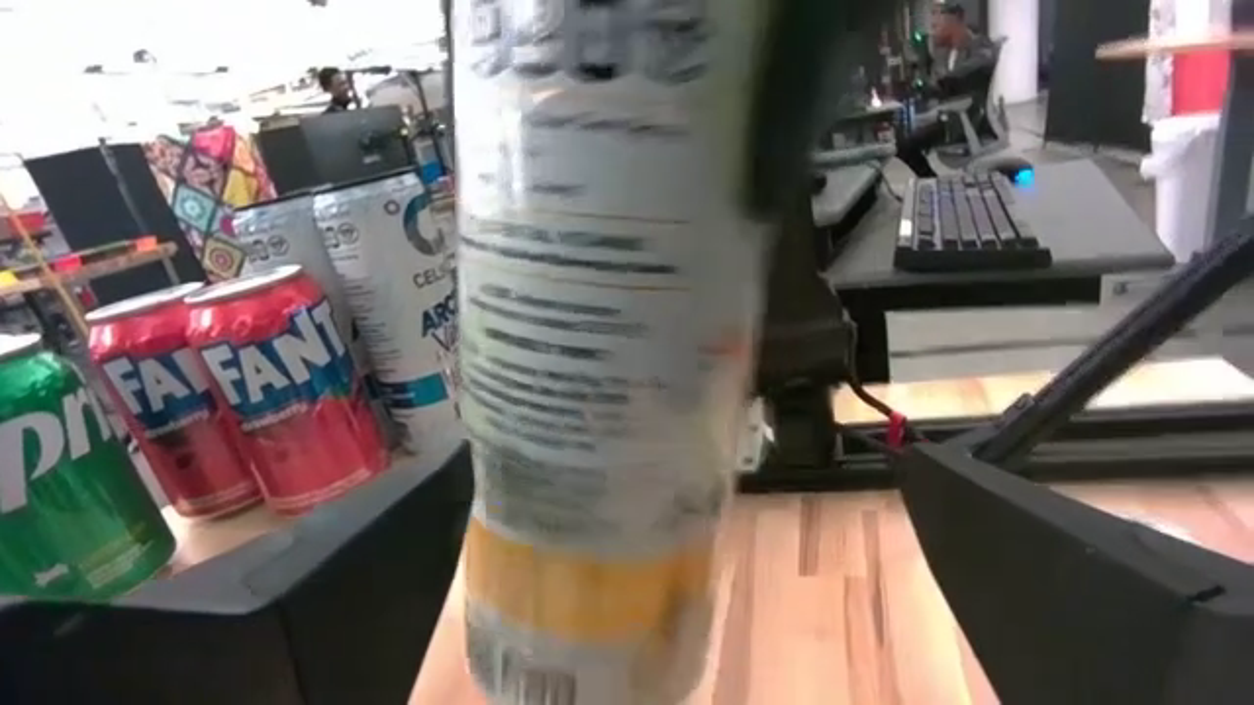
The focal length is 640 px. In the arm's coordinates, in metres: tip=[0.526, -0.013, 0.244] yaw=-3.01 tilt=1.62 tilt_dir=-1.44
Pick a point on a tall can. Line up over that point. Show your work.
Tall can: at (586, 353)
Spot straight below the gripper: (691, 468)
Offset right in the picture ≈ -0.014 m
Offset up in the picture ≈ -0.003 m
Picture right, in the arm's axes = (cos(yaw), sin(yaw)) = (cos(-3.01), sin(-3.01)) = (-0.991, -0.131)
Picture up, in the arm's axes = (-sin(yaw), cos(yaw)) = (0.131, -0.991)
Move = offset right × picture right + offset up × picture up = -0.014 × (-0.991, -0.131) + (-0.003) × (0.131, -0.991) = (0.013, 0.005) m
Goal = tip + move = (0.526, -0.013) + (0.013, 0.005) = (0.539, -0.008) m
Length of the move = √(0.013² + 0.005²) = 0.014 m
Lined up before moving (within 0.02 m)? 0.014 < 0.02, so yes
